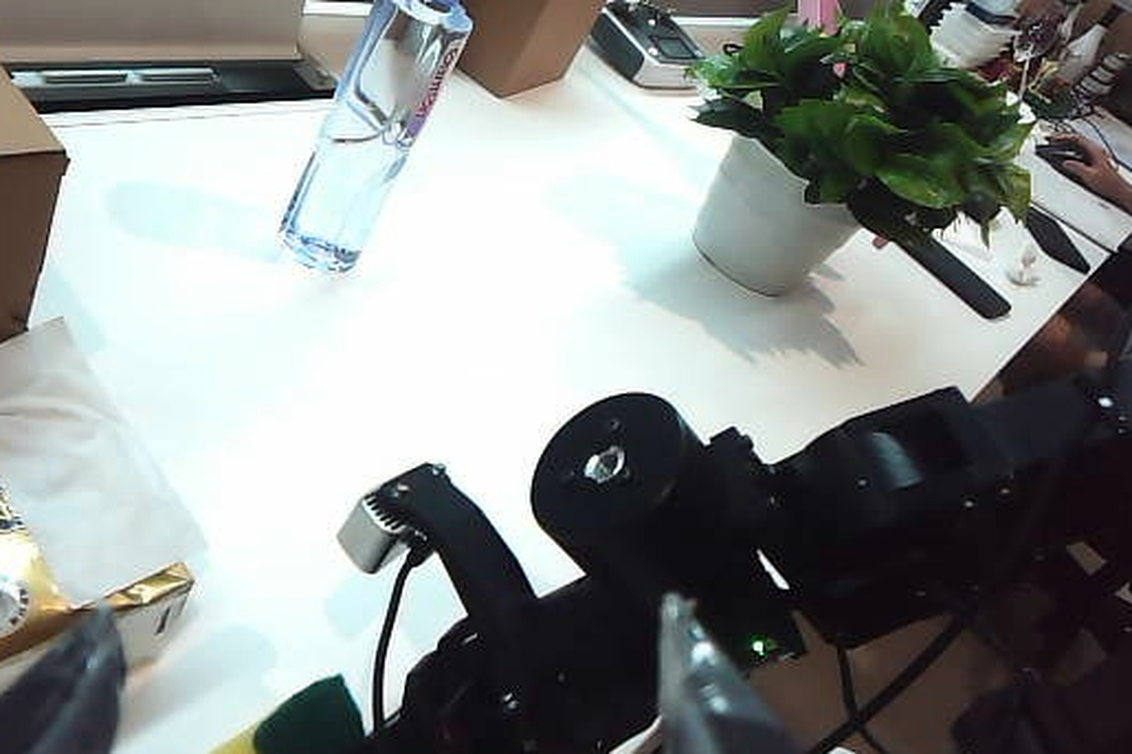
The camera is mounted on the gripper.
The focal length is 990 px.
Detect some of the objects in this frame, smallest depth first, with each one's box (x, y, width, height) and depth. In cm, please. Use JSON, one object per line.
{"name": "potted green plant", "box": [692, 2, 339, 293], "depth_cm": 82.2}
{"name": "black computer mouse", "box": [1035, 141, 53, 26], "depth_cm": 208.2}

